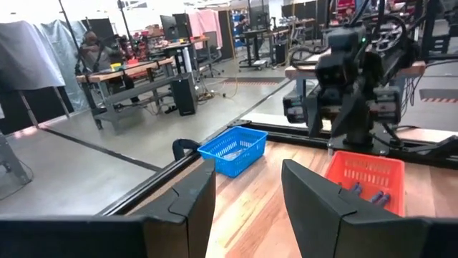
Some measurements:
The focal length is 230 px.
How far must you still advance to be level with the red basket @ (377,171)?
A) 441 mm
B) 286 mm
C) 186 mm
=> B) 286 mm
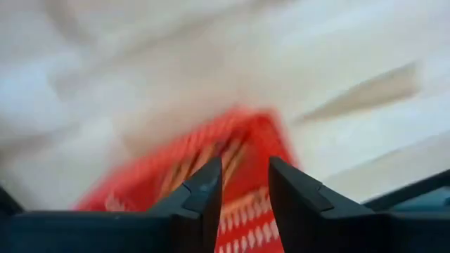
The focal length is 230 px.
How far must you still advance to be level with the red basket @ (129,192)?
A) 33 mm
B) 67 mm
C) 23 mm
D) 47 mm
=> B) 67 mm
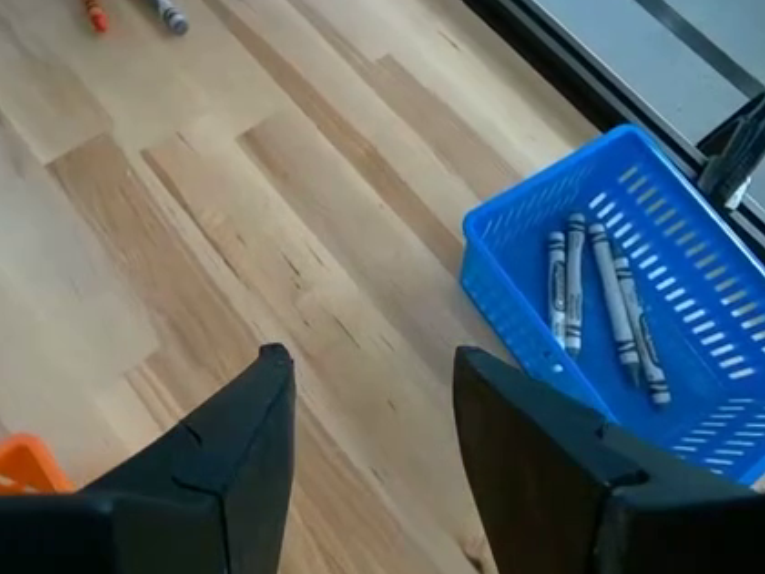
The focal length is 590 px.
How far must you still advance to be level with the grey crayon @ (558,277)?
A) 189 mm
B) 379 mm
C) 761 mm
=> A) 189 mm
